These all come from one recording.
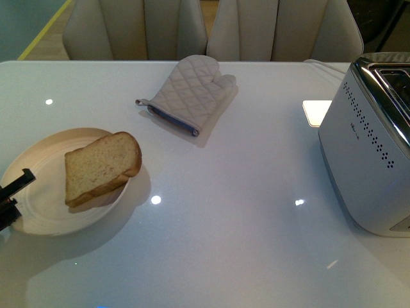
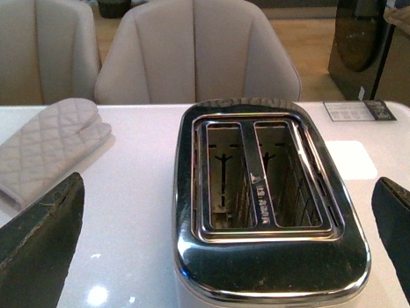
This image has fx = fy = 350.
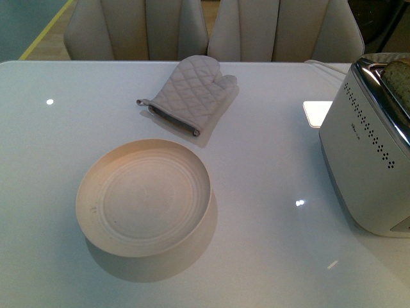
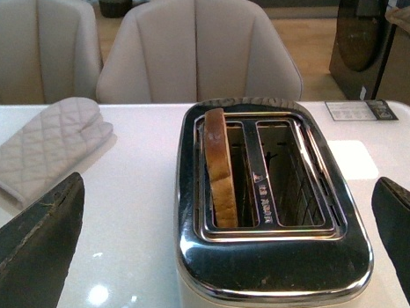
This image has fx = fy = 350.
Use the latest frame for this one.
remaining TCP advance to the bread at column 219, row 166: 15.7 centimeters
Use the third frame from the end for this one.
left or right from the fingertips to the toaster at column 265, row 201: right
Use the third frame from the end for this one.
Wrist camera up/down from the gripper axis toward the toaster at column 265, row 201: down
